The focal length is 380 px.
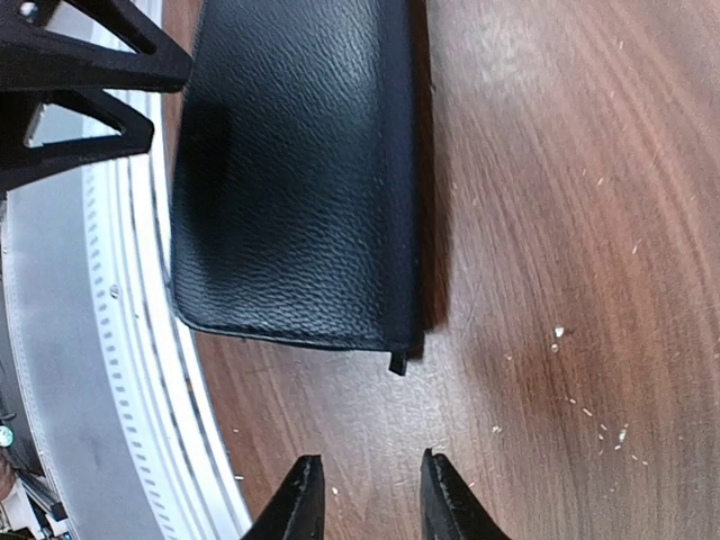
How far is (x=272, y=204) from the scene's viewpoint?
0.134 meters

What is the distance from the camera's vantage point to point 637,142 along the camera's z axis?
0.107 m

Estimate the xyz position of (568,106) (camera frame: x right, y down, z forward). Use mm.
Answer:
(74, -59, 117)

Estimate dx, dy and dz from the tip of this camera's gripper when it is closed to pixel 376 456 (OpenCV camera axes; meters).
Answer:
(0.003, 0.029, 0.063)

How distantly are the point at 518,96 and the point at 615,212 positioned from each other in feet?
0.182

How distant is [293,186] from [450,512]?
112mm

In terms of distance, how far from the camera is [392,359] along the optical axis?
5.77 inches

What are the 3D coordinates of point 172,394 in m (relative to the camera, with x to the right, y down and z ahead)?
(-0.126, 0.083, 0.218)

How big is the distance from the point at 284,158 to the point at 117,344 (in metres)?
0.220

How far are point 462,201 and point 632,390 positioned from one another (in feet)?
0.314

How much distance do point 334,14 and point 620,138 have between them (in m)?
0.118

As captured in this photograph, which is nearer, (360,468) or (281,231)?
(281,231)

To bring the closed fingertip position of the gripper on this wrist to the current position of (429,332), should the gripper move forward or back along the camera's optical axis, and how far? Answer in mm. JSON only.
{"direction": "forward", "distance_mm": 52}

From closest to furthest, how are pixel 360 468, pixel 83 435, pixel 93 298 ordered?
pixel 360 468 → pixel 93 298 → pixel 83 435

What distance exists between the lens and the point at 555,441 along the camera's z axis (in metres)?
0.122

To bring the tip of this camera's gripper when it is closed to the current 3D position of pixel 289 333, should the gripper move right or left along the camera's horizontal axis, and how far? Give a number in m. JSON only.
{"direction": "left", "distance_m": 0.029}

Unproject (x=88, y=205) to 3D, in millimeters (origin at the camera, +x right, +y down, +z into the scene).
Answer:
(-239, -54, 267)

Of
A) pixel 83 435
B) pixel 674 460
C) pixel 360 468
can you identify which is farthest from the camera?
pixel 83 435

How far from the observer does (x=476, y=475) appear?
135 mm

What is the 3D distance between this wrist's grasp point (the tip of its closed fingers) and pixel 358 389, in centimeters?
6.6

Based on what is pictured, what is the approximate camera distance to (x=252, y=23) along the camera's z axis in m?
0.139

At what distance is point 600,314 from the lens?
0.116 metres

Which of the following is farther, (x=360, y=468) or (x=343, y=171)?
(x=360, y=468)

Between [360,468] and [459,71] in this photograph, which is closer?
[459,71]

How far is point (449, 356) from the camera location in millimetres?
141

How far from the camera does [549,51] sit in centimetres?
11.9

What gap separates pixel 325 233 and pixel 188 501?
0.762 feet
